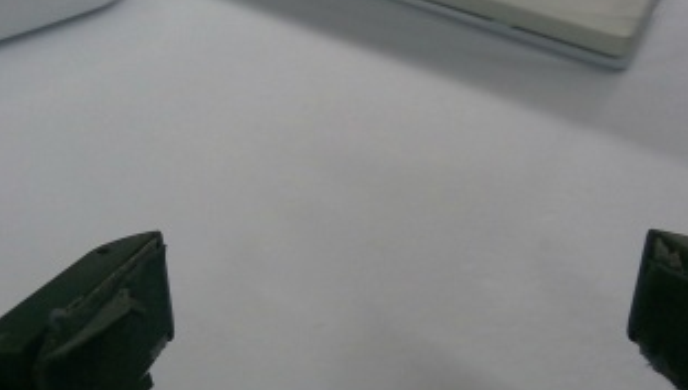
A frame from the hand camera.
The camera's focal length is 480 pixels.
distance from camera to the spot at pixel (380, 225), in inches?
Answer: Maybe 6.6 inches.
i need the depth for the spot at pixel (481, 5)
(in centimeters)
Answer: 23.1 centimeters from the camera.
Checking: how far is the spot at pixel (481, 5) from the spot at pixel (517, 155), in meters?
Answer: ~0.088 meters
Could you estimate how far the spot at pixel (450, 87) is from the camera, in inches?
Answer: Close to 8.4 inches.
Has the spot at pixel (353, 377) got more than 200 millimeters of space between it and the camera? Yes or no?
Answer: No
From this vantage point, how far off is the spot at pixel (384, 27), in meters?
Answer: About 0.245 meters.
